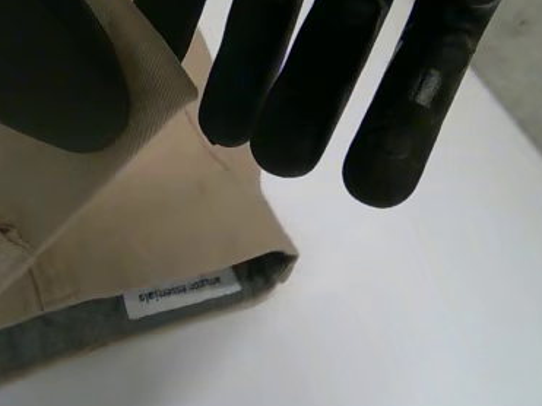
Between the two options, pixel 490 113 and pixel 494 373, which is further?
pixel 490 113

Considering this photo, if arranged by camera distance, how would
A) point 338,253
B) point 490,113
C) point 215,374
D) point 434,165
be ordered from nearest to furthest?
1. point 215,374
2. point 338,253
3. point 434,165
4. point 490,113

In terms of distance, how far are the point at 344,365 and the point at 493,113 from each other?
1.548 ft

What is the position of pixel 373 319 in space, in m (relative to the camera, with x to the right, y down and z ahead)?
(0.065, 0.075, 0.386)

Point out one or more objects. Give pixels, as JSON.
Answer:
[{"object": "turned waistband", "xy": [19, 348]}, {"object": "white label", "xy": [187, 294]}]

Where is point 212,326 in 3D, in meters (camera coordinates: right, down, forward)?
(-0.032, 0.067, 0.313)

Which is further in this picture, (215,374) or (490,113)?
(490,113)

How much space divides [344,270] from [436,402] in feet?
0.33

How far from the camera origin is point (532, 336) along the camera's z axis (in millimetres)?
488

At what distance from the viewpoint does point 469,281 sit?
18.55 inches

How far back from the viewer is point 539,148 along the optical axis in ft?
2.43

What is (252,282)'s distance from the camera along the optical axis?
342 mm

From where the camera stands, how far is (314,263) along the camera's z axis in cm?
37.9

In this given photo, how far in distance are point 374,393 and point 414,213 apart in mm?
165

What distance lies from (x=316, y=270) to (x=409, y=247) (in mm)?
102

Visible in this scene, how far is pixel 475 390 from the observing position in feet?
1.35

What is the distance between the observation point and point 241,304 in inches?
13.02

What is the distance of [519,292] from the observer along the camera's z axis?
512mm
